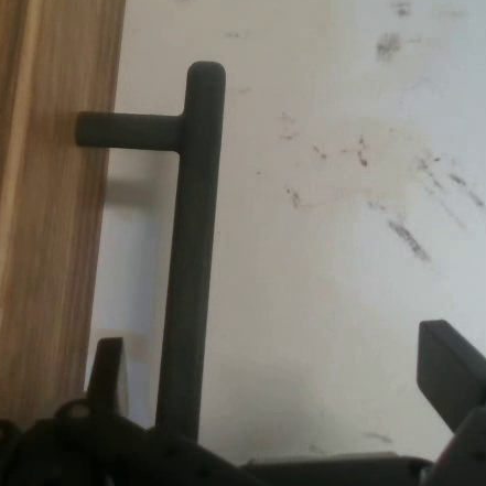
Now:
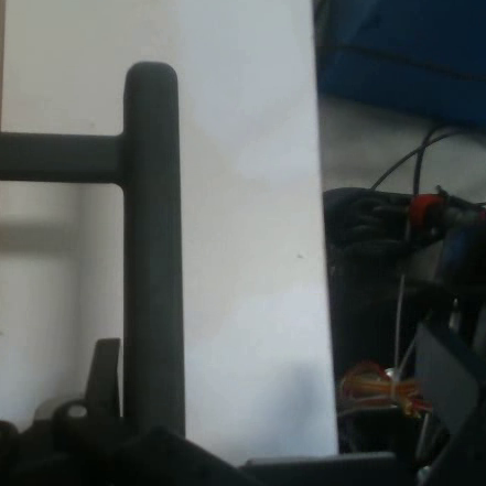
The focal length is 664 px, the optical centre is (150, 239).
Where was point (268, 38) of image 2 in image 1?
out of view
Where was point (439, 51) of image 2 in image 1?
out of view
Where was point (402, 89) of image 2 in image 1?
out of view
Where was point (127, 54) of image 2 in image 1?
out of view
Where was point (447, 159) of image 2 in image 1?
out of view
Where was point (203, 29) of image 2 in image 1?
out of view
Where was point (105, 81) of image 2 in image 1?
out of view
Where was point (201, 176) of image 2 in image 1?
out of view
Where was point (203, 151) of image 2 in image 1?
out of view
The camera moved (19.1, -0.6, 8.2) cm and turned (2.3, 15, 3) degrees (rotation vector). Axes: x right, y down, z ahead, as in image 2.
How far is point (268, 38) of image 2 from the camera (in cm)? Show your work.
Match in image 1: out of view, so can't triangulate
Depth by eye: about 28.0 cm
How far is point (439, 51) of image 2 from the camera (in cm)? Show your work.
Match in image 1: out of view, so can't triangulate
Depth by eye: about 76.0 cm
